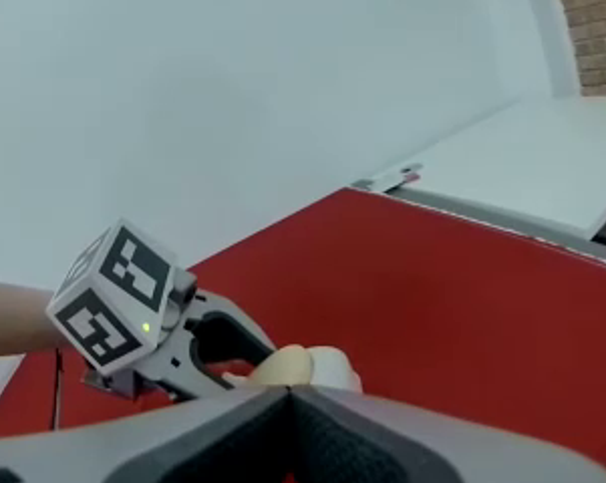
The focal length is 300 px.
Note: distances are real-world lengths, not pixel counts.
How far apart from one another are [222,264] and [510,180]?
68.6cm

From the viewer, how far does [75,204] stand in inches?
27.13

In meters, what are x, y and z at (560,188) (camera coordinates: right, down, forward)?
(0.460, -0.091, 0.453)

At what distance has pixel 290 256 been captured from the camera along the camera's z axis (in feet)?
2.148

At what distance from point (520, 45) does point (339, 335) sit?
126.8cm

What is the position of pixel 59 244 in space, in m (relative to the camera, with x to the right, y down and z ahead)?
(-0.674, 0.012, 0.700)

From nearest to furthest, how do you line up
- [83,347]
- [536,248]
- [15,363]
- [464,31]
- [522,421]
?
[83,347] → [522,421] → [536,248] → [15,363] → [464,31]

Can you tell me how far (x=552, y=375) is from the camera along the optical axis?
0.744 ft

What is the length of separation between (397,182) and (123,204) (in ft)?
2.372

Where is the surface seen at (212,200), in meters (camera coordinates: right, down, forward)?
(-0.248, -0.113, 0.806)

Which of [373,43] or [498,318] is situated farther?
[373,43]

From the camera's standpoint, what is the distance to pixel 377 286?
1.487 feet

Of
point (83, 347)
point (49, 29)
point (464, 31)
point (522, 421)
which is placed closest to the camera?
point (83, 347)

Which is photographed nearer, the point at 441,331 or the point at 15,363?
the point at 441,331

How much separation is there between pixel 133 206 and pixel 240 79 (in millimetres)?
445

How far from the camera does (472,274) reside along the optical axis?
38.7 cm

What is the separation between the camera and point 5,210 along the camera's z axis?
24.49 inches

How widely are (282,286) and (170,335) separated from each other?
0.342 metres

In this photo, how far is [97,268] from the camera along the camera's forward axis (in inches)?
6.66

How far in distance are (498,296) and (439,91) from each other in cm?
85.3

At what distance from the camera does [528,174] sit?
1.774 ft

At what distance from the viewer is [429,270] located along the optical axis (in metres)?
0.433

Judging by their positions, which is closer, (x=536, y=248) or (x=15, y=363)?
(x=536, y=248)
